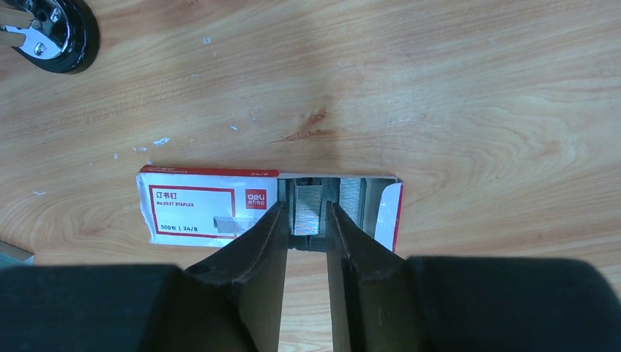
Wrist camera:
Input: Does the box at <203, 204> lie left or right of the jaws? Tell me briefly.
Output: Looks like left.
